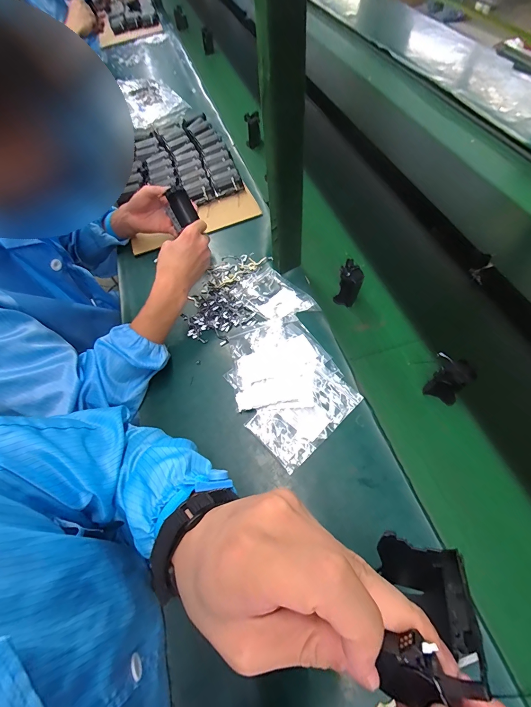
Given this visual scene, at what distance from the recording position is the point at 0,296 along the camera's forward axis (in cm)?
43.2

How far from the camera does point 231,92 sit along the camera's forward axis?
101.3cm

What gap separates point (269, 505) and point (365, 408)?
0.326 meters

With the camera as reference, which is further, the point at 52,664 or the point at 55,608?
the point at 55,608

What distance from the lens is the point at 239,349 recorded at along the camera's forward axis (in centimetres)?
52.5

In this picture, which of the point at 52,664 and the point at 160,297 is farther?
the point at 160,297

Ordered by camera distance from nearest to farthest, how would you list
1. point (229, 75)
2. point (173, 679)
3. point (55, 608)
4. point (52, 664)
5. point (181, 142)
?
point (52, 664) → point (55, 608) → point (173, 679) → point (181, 142) → point (229, 75)

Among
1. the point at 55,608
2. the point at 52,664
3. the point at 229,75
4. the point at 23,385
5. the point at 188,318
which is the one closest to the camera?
the point at 52,664

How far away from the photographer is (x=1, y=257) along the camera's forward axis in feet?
1.578

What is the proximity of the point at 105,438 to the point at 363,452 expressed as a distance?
0.327 metres

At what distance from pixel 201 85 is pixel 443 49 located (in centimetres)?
91.9

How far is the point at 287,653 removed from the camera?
14.8 cm

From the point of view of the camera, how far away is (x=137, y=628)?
0.292m

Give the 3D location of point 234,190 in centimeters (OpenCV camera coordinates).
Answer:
(-7.0, -37.4, 71.3)

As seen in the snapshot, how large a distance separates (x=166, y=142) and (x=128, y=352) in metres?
0.632

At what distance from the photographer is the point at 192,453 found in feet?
0.948

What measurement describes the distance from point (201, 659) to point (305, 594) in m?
0.349

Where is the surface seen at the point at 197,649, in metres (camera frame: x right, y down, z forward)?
(-0.077, 0.334, 0.350)

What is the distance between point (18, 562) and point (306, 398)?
352 mm

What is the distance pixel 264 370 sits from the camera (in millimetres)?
498

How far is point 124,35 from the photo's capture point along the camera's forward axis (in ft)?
4.305

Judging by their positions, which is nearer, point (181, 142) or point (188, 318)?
point (188, 318)

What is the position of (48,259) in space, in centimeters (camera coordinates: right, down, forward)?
(-37.6, -16.3, 54.0)
